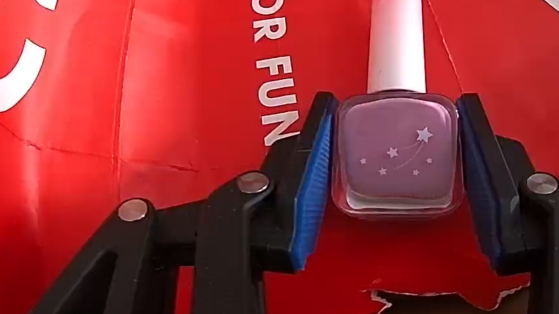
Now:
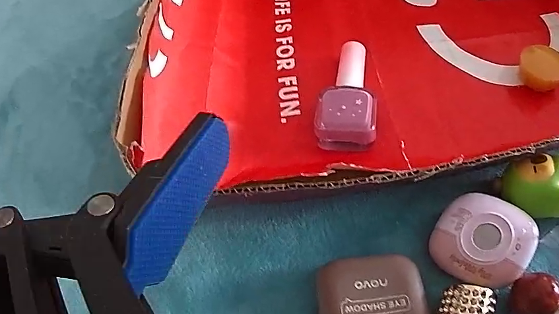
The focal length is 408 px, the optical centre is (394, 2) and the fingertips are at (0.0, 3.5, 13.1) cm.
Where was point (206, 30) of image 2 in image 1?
out of view
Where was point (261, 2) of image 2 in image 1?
out of view
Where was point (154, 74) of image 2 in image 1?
[9, 101]
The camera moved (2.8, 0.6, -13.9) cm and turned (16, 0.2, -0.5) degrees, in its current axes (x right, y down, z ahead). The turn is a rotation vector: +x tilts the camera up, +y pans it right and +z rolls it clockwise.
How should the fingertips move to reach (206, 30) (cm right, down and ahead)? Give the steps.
Same point in image 1: out of view, so can't triangulate
Estimated depth ≈ 26.8 cm
Right of the camera ≈ -13.4 cm
Down from the camera ≈ 2.0 cm
From the fingertips = (right, down, depth) - fingertips = (-13.4, 2.0, 26.8) - (0.0, 3.5, 13.1) = (-13.4, -1.5, 13.7) cm
Between the fingers? no
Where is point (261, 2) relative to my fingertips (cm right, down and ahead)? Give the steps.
Same point in image 1: out of view, so can't triangulate
Estimated depth ≈ 33.5 cm
Right of the camera ≈ -11.3 cm
Down from the camera ≈ 0.0 cm
From the fingertips = (right, down, depth) - fingertips = (-11.3, 0.0, 33.5) - (0.0, 3.5, 13.1) = (-11.3, -3.5, 20.4) cm
Between the fingers? no
